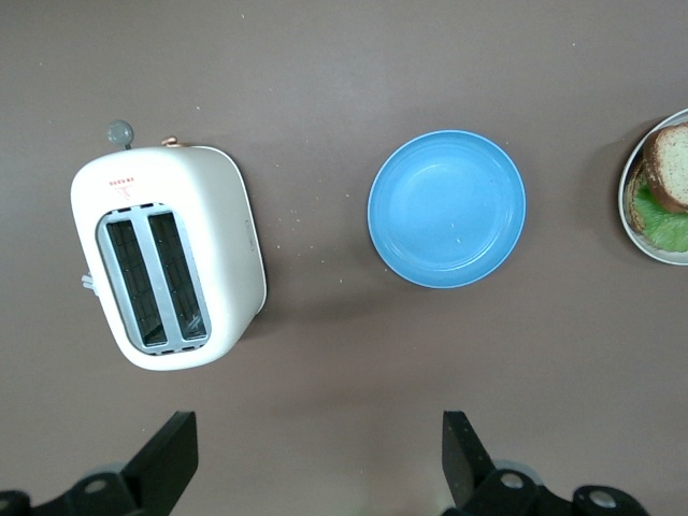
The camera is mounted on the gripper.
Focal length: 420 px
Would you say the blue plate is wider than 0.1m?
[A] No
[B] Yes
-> B
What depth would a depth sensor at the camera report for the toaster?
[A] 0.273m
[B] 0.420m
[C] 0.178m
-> B
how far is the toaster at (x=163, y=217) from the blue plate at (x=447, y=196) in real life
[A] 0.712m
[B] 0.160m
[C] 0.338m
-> C
